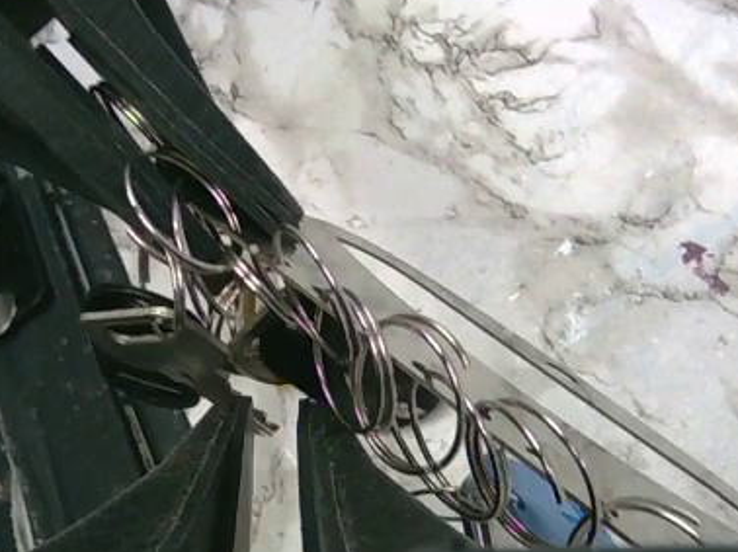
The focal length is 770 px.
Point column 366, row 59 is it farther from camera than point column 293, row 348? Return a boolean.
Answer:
True
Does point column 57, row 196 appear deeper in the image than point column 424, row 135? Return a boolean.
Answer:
True
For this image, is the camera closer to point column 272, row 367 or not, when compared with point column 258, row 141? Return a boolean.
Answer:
True
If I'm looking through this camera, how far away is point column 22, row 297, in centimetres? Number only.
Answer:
41.1
